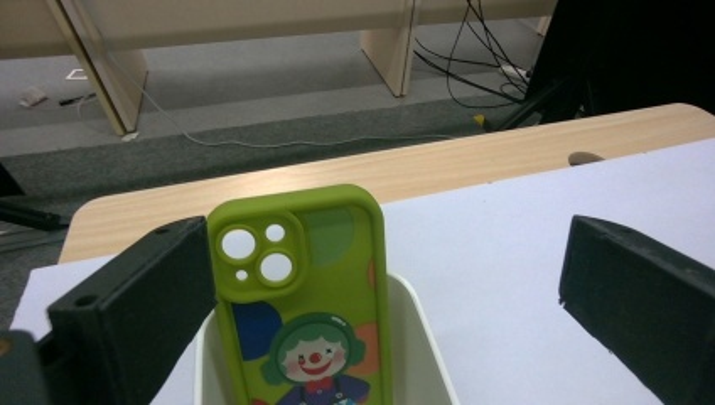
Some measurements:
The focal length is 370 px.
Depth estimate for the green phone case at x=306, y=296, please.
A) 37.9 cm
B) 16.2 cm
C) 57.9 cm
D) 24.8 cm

B) 16.2 cm

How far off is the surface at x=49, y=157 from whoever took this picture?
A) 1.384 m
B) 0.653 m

A) 1.384 m

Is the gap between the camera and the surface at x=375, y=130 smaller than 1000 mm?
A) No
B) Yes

A) No

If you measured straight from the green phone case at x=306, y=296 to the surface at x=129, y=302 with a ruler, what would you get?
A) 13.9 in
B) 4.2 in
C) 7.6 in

B) 4.2 in

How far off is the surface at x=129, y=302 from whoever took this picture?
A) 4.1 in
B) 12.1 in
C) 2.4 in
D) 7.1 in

C) 2.4 in

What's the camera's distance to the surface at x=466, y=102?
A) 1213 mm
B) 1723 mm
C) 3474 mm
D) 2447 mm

B) 1723 mm

